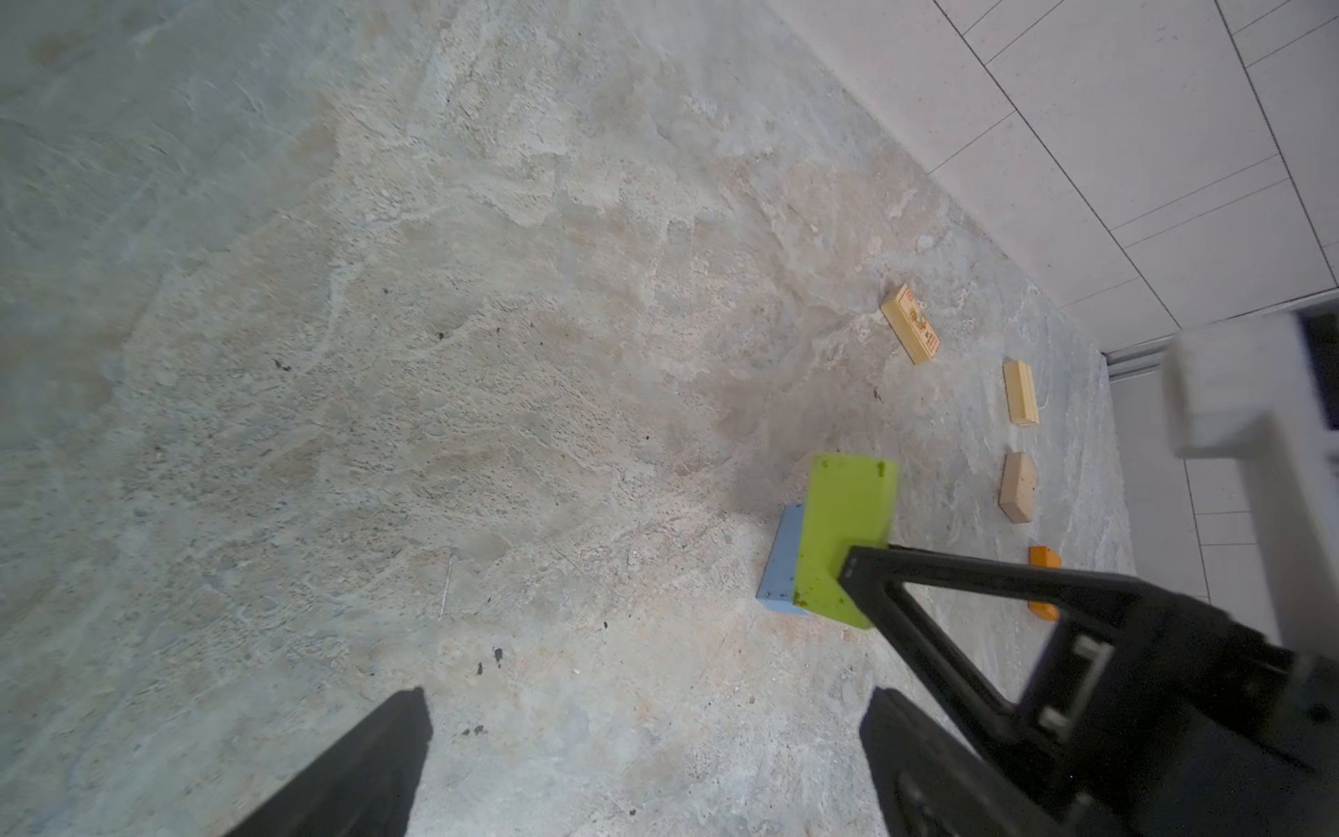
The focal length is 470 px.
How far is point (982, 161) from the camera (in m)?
0.507
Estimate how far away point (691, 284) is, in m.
0.290
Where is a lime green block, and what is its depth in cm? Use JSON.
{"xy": [853, 483], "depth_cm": 19.1}
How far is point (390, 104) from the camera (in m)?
0.216
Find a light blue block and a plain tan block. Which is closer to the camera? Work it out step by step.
Light blue block: at (778, 577), depth ≈ 26.8 cm
Plain tan block: at (1020, 472), depth ≈ 44.2 cm
Depths: 26.8 < 44.2
Answer: light blue block
